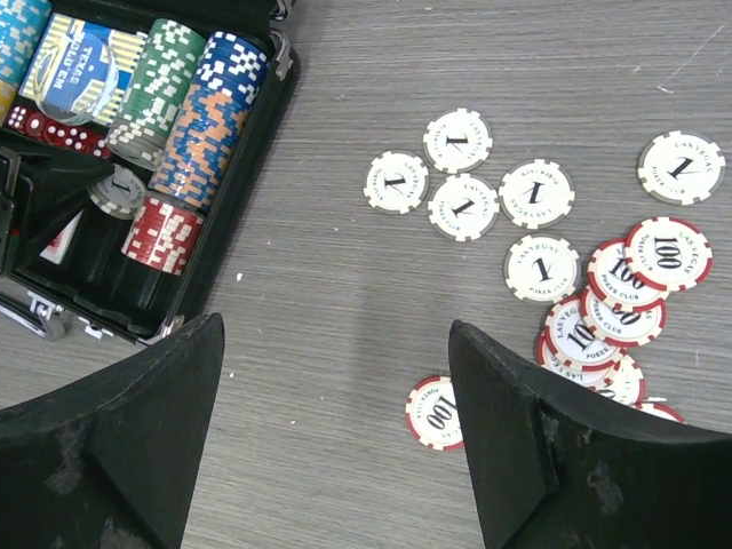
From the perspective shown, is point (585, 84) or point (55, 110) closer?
point (585, 84)

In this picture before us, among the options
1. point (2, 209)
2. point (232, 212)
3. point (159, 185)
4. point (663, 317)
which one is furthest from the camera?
point (232, 212)

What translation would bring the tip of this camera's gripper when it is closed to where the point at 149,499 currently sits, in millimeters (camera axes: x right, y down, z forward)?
(-32, 27, -55)

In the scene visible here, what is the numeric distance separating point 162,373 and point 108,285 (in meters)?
0.248

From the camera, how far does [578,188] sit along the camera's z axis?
0.277 metres

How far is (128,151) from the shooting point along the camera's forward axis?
11.67 inches

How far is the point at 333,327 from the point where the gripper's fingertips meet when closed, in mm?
150

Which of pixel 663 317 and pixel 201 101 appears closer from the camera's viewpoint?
pixel 663 317

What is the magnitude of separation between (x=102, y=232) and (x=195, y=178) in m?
0.092

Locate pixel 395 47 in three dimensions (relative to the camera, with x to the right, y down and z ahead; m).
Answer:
(0.018, -0.143, 0.312)

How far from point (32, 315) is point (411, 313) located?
0.272 metres

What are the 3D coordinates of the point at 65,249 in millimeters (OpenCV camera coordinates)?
(-201, -16, 319)

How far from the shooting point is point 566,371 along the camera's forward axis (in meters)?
0.257

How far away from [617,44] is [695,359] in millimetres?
176

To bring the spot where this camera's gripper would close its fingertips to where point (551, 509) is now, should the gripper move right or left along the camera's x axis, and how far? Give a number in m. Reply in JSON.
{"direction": "right", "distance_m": 0.039}

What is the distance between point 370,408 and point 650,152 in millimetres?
207

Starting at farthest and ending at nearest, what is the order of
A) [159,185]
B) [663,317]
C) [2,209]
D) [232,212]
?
[232,212] > [159,185] > [663,317] > [2,209]

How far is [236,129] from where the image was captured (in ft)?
0.965

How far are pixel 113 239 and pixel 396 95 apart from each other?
0.685ft

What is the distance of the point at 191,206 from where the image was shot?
291mm

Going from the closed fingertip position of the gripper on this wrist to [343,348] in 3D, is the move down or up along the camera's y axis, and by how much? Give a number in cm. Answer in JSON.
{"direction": "down", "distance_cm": 2.7}

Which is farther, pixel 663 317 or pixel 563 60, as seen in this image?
pixel 563 60

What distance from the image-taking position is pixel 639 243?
26.0cm

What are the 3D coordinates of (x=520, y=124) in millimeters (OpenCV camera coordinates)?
(89, -86, 288)

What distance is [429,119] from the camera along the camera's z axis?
301 mm

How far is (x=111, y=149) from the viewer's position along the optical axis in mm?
307

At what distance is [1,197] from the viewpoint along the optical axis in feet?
0.712
